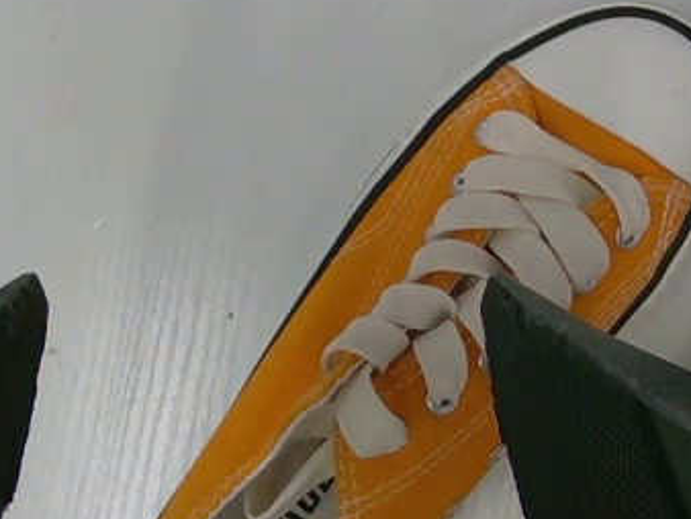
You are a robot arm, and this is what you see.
Question: Would you disagree or agree with calling it a mistake to say the orange shoe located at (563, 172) is left of the gripper from the camera's view?
Answer: agree

Question: If the left side of the image is trimmed away right up to the gripper, is the orange shoe removed?
Answer: no

